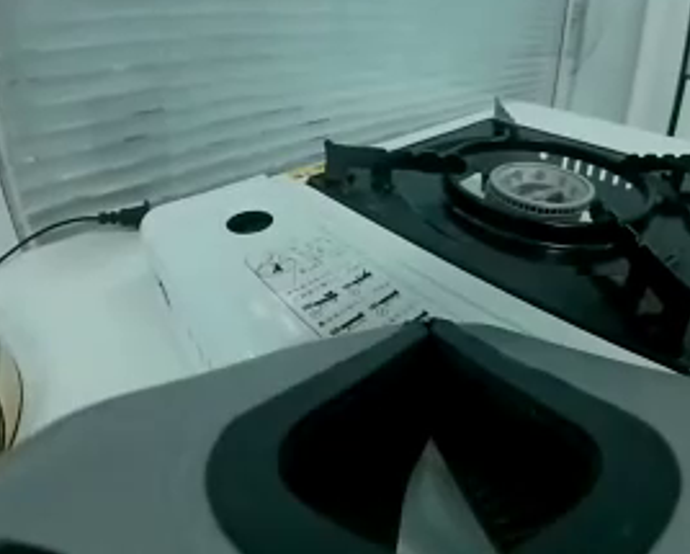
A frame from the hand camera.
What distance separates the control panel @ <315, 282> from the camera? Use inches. 6.3
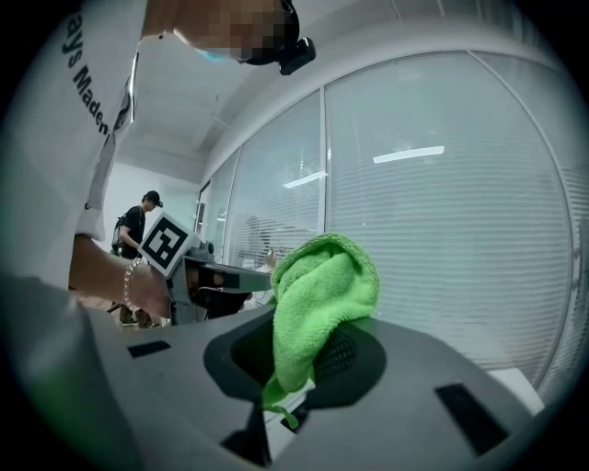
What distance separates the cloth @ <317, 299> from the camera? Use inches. 3.0
